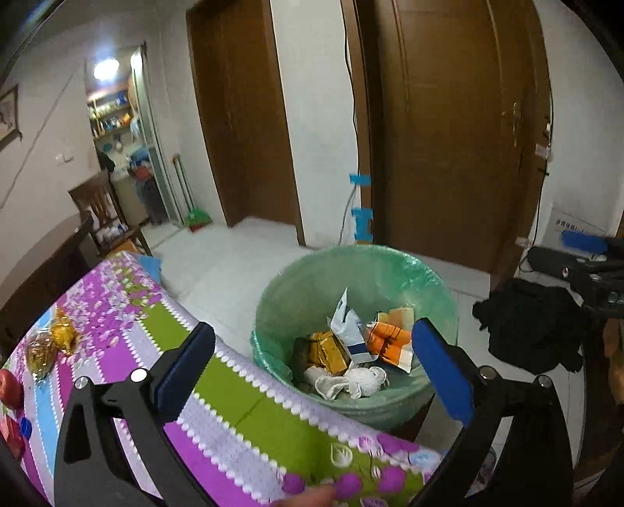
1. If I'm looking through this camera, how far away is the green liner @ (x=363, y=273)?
38 cm
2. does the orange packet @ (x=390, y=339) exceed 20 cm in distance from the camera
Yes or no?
yes
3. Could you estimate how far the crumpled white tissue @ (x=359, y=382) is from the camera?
28 cm
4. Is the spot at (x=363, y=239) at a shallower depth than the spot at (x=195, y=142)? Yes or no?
yes
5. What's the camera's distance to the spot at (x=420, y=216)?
139 cm
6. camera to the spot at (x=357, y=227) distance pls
138 cm
